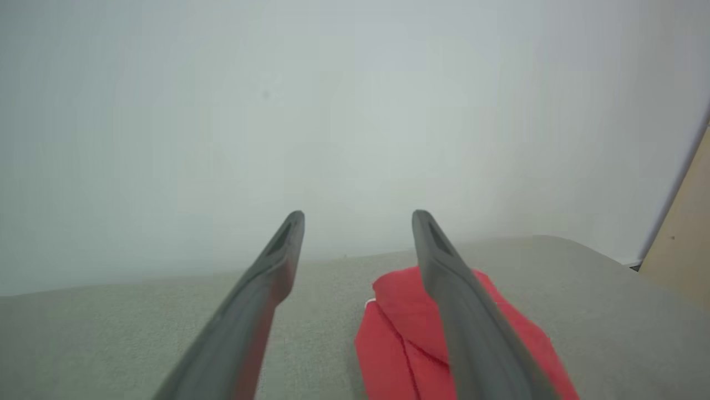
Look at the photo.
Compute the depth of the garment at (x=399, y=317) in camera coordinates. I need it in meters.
0.222 metres.
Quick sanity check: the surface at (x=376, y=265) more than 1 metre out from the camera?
No.
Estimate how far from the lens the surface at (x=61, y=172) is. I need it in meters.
0.412 metres.
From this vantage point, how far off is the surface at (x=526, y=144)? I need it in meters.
0.660 metres.
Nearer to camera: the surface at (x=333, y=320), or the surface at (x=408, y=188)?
The surface at (x=333, y=320).
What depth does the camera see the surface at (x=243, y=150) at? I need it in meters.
0.482 metres.
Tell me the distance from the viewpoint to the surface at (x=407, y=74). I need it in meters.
0.520 metres.
